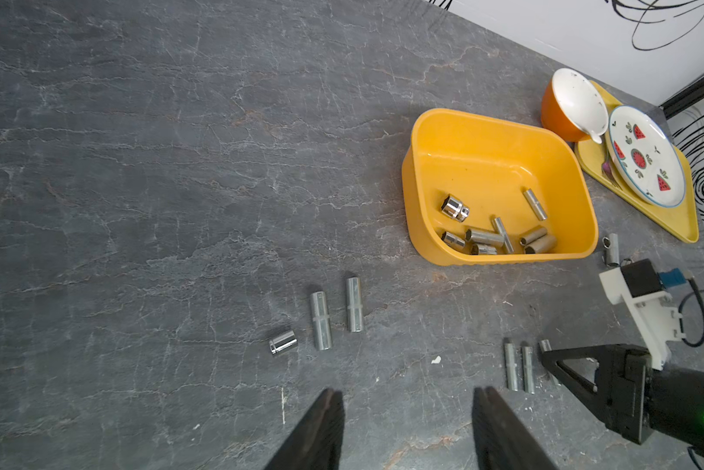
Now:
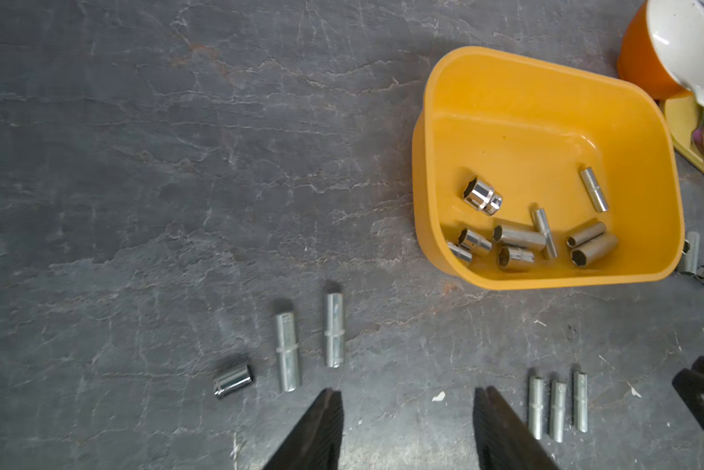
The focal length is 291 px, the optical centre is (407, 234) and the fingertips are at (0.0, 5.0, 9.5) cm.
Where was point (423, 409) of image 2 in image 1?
[425, 370]
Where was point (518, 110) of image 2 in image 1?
[474, 150]
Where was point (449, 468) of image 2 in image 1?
[449, 418]
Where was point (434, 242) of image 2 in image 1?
[428, 236]
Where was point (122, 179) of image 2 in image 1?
[198, 200]
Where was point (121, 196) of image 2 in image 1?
[198, 212]
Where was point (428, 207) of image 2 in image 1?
[421, 213]
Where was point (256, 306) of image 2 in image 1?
[295, 290]
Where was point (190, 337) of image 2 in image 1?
[247, 314]
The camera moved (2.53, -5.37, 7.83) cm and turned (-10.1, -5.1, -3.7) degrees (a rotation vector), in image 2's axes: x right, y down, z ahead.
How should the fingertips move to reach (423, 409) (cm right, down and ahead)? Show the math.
Same point in image 1: (425, 370)
Lens distortion: small
Without the rotation = (425, 370) rotated by (10.1, 5.1, 3.7) degrees = (443, 314)
Disparity in y = 314 - 409 = -95 px
Pixels from centre = 314 - 234 = 80 px
Depth = (focal length · move down - pixels from centre · move ahead) / disparity = (291 · (-5.37) - 80 · 7.83) / (-95) = (-1562.67 - 626.4) / (-95) = -2189.07 / (-95) = 23.0 cm
Right of the camera ≈ 1.3 cm
Down from the camera ≈ 12.9 cm
From the fingertips = (right, down, depth) - fingertips = (1.3, 12.9, 23.0) - (0.0, 5.0, 9.5) = (1.3, 7.9, 13.5) cm
Between the fingers? no
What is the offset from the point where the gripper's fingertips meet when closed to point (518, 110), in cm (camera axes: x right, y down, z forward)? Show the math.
Same point in image 1: (474, 150)
Lens distortion: small, but non-square pixels can throw off triangulation
Depth by eye ≈ 27.6 cm
Right of the camera ≈ 10.6 cm
Down from the camera ≈ -11.0 cm
From the fingertips = (right, down, depth) - fingertips = (10.6, -11.0, 27.6) - (0.0, 5.0, 9.5) = (10.6, -16.0, 18.1) cm
Between the fingers? no
